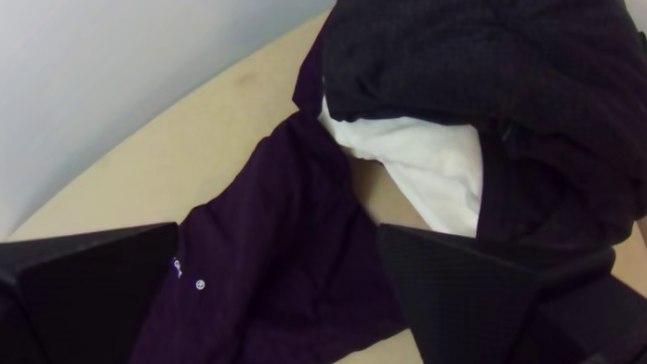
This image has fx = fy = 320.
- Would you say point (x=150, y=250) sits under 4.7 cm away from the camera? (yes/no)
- no
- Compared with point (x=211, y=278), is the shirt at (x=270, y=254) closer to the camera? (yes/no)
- yes
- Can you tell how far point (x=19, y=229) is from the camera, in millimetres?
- 523 mm
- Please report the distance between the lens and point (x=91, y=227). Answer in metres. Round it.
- 0.42 m
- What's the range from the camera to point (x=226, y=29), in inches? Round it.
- 17 in
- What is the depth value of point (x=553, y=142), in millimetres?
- 115 mm
